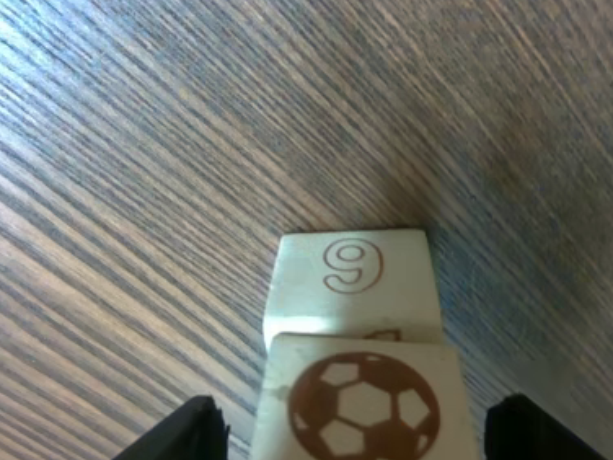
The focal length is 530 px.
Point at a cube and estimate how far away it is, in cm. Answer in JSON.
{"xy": [352, 278], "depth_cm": 9.7}
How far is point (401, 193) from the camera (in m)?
0.109
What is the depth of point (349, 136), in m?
0.102
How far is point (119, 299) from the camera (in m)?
0.123
